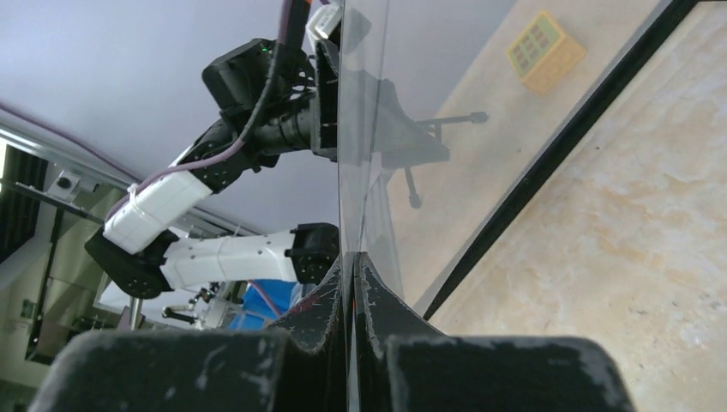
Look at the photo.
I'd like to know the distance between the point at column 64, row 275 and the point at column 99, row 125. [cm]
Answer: 478.9 cm
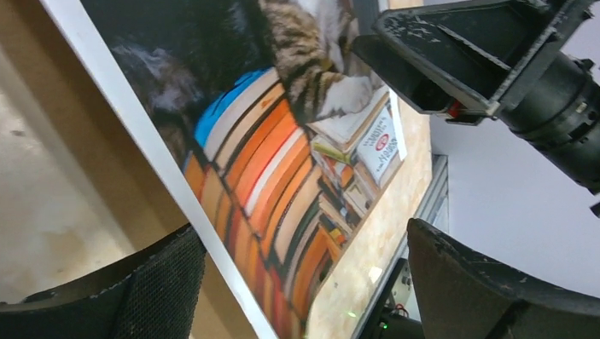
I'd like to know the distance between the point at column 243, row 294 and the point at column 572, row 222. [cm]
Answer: 56.5 cm
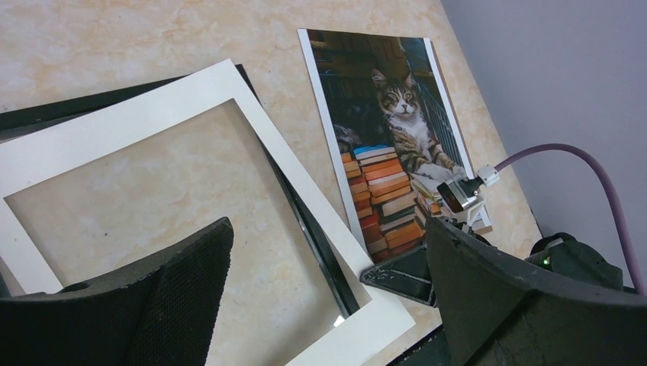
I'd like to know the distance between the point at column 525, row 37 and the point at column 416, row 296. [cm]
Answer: 60.9 cm
